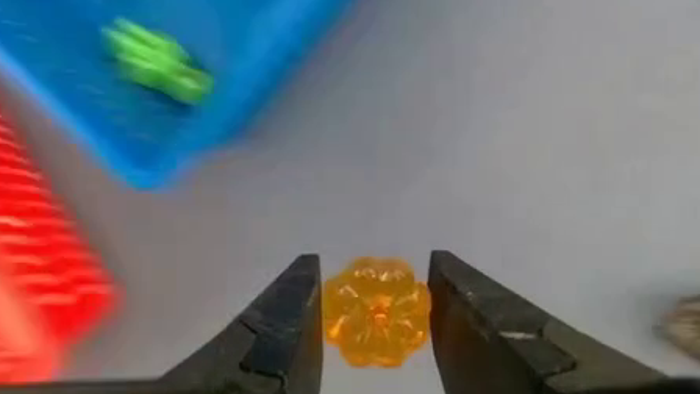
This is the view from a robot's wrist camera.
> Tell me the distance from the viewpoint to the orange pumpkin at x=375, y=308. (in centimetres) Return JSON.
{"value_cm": 10.0}
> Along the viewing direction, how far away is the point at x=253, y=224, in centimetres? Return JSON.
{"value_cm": 17.6}
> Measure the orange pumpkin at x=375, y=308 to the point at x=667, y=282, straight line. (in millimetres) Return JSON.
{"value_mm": 113}
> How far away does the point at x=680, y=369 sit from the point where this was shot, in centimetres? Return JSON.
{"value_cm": 16.2}
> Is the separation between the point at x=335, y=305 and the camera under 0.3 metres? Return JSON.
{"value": true}
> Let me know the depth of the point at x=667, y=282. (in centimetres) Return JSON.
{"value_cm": 16.3}
